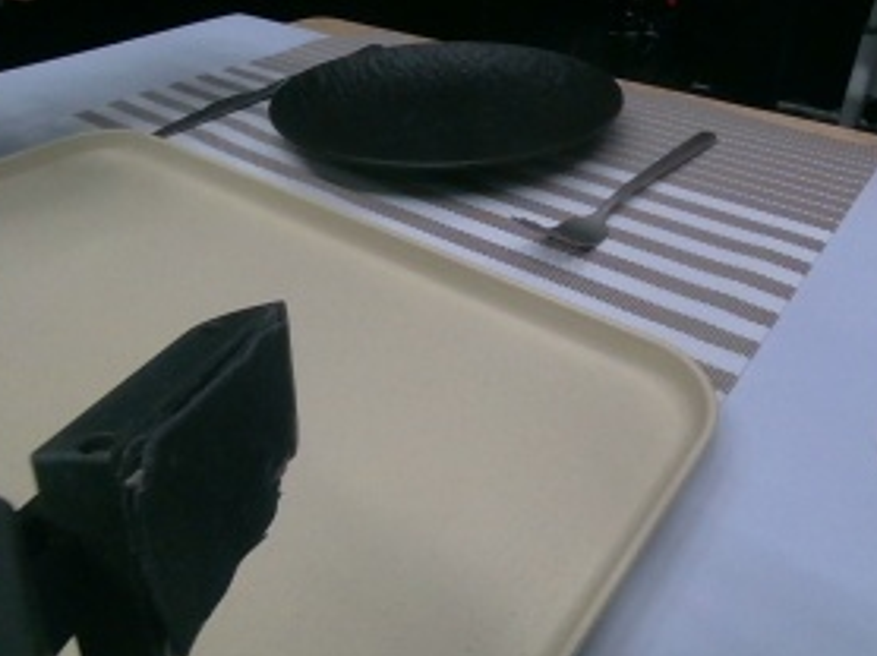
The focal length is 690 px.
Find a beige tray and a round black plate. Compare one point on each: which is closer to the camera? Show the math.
Beige tray: at (509, 424), depth ≈ 22.3 cm
Round black plate: at (433, 105), depth ≈ 43.3 cm
Depths: 22.3 < 43.3
Closer: beige tray
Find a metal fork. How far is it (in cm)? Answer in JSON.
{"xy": [578, 231], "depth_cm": 32.3}
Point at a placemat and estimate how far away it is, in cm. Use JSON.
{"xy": [695, 272], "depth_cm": 29.8}
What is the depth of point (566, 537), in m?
0.189
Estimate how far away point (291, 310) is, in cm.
27.0
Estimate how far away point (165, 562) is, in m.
0.063
